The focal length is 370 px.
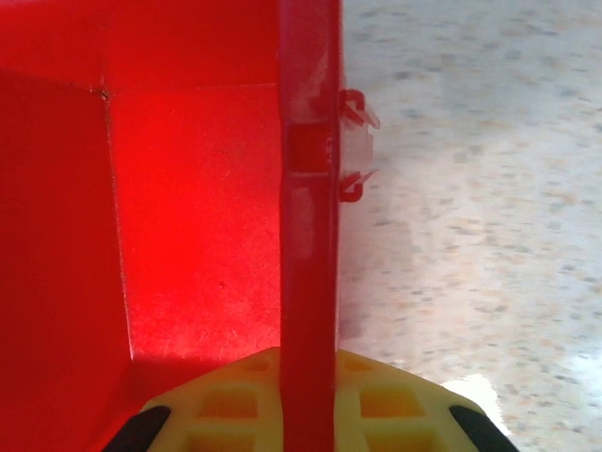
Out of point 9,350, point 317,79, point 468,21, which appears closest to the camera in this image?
point 317,79

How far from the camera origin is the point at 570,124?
0.138 m

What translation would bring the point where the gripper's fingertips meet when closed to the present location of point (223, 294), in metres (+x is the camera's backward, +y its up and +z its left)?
(-0.059, 0.008, 0.034)

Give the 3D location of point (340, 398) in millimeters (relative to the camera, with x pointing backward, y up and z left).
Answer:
(-65, -30, -7)

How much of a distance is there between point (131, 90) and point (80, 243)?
0.204ft

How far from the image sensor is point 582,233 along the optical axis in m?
0.143

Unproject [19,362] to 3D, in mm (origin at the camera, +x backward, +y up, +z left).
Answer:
(-120, -43, 93)

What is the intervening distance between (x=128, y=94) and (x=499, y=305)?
0.172 metres

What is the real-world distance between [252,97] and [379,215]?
68 mm

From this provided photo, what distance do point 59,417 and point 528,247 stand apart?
190 mm

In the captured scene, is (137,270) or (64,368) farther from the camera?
(137,270)

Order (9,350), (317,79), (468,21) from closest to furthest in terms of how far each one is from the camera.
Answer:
(317,79) < (9,350) < (468,21)

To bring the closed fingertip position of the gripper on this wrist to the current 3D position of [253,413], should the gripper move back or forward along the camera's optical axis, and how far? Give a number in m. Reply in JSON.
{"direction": "back", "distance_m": 0.021}

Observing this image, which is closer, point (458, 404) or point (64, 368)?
point (458, 404)

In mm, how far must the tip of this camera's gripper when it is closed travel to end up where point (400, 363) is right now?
82

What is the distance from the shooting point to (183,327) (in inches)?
6.19

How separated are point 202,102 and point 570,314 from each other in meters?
0.168

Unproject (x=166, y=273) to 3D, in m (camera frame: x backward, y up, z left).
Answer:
(-0.155, -0.018, 0.058)

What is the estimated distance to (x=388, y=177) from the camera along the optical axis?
0.150 metres

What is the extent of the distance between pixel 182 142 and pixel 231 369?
9.8 cm

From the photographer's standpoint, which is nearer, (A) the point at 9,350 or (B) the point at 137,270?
(A) the point at 9,350

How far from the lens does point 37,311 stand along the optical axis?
0.126 metres

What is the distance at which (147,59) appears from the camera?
0.414 feet

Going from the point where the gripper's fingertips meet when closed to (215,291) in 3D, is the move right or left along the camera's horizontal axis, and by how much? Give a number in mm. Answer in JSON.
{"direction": "left", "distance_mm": 37}

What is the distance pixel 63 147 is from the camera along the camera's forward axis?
0.432 feet

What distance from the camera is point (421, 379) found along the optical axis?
72 millimetres

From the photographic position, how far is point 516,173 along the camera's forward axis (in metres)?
0.143
